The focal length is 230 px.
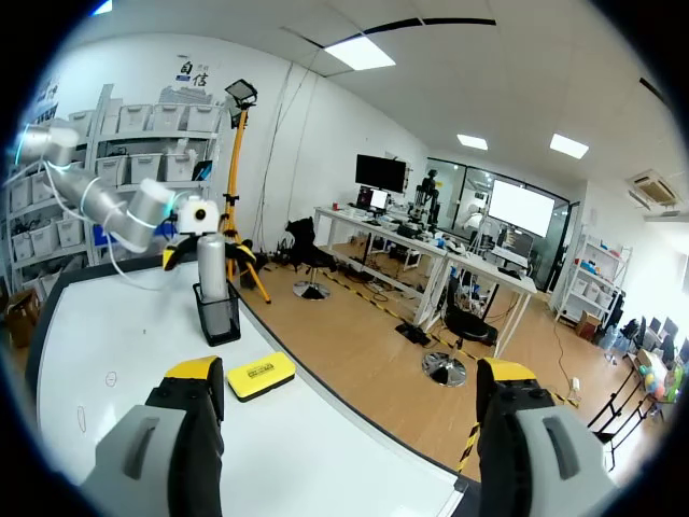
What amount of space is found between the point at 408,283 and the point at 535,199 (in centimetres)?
192.7

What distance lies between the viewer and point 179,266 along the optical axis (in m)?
0.577

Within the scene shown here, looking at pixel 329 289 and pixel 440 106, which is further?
pixel 440 106

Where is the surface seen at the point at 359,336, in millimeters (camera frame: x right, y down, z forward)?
(69, 580, 1745)

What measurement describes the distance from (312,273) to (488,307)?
1.887 meters

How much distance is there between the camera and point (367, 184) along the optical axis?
2.532 meters

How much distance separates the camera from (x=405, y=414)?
3.572 feet

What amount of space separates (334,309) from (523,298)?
3134 mm

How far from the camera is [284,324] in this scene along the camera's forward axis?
5.604 ft

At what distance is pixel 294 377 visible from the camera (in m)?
0.338

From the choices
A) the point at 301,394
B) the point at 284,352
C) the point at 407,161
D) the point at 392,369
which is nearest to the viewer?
the point at 301,394

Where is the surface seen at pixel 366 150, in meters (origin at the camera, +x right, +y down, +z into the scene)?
(0.283, -1.972, 3.598)

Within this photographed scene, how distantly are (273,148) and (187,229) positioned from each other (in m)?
2.490

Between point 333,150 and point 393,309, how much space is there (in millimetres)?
2400

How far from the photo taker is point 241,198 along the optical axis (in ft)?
7.530

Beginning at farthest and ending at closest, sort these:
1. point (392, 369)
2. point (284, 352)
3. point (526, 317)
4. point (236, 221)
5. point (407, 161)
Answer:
1. point (407, 161)
2. point (526, 317)
3. point (236, 221)
4. point (392, 369)
5. point (284, 352)

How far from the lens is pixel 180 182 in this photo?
132.7cm

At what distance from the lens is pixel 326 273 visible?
280.4 cm

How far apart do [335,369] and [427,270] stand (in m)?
2.705

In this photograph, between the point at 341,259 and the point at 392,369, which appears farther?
the point at 341,259

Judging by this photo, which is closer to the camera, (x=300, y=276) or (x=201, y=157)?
(x=201, y=157)

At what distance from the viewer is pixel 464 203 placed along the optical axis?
197.41 inches

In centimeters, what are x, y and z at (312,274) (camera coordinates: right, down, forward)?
(-39.2, 10.8, 234.8)
